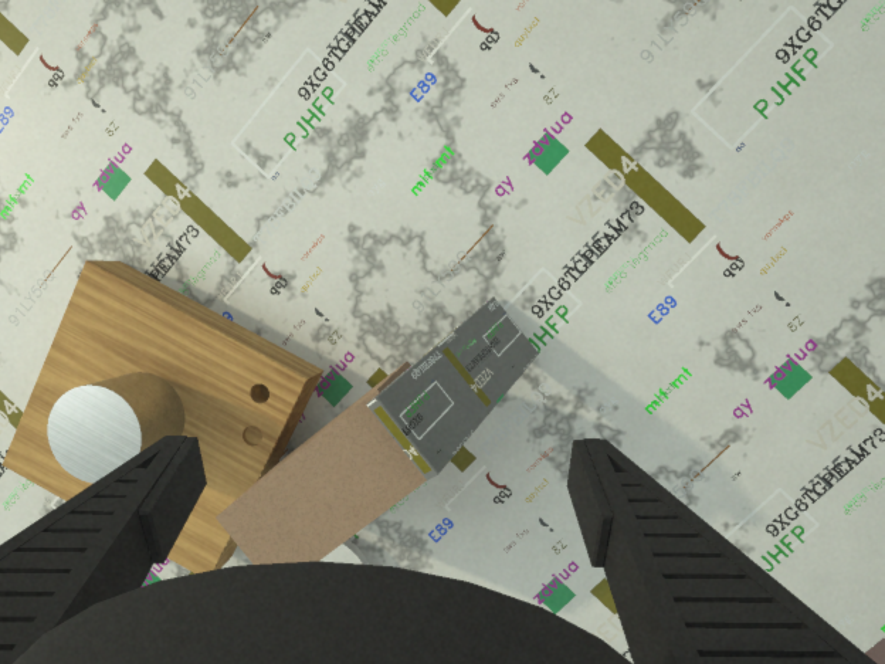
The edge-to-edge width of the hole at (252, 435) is 1.1 centimeters.
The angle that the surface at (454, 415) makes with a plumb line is 32 deg.
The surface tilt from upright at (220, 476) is 90 deg.
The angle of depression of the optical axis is 83 deg.
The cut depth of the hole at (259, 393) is 1.4 centimeters.
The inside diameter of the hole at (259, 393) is 1.1 centimeters.
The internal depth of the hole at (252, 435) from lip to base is 0.4 centimeters.
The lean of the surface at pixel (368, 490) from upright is 90 deg.
